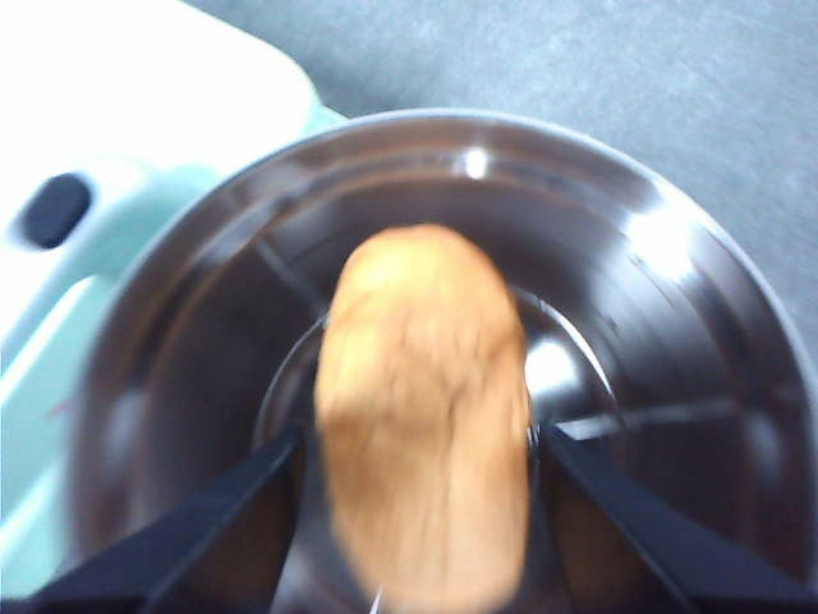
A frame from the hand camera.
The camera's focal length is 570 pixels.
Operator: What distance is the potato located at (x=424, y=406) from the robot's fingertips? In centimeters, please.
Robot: around 0.8 centimeters
